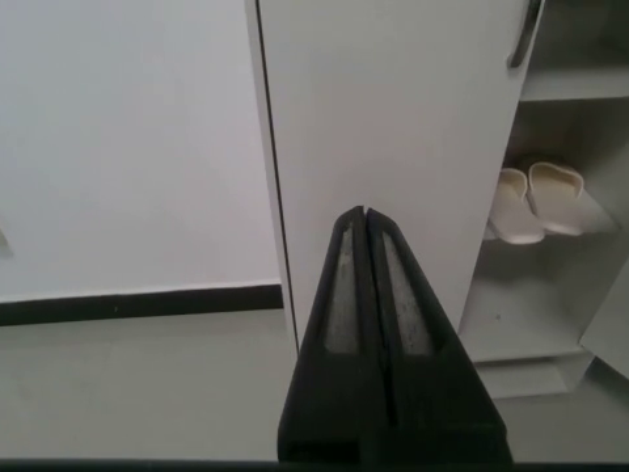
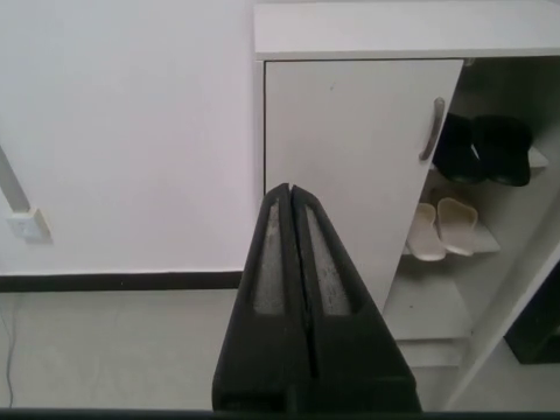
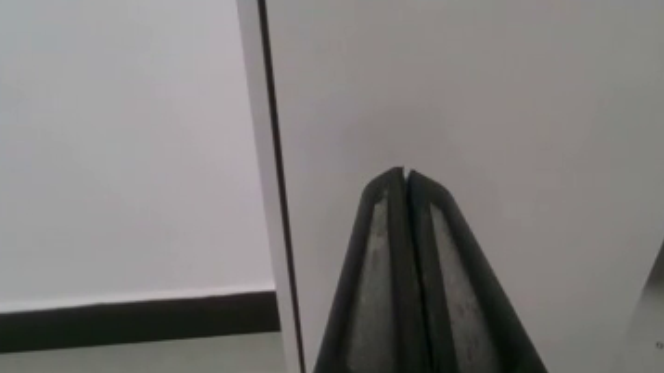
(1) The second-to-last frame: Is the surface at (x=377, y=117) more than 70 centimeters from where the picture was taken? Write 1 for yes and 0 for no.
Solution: 0
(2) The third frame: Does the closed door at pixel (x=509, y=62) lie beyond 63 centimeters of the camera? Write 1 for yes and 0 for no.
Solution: 0
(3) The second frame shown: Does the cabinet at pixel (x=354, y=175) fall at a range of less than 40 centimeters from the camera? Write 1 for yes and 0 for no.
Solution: 0
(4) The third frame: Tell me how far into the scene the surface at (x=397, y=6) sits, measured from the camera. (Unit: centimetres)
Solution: About 25.4 centimeters.
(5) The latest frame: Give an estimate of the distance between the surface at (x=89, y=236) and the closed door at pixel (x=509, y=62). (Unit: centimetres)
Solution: About 53.4 centimeters.
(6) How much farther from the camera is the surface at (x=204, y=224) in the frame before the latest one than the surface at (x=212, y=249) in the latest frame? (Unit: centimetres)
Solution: 25.6 centimeters.
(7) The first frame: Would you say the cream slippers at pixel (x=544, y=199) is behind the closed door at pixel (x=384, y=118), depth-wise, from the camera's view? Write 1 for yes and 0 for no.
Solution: 1
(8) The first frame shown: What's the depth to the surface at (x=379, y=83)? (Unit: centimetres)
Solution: About 37.6 centimeters.
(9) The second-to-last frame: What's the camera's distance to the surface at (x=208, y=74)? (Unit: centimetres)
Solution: About 71.4 centimeters.
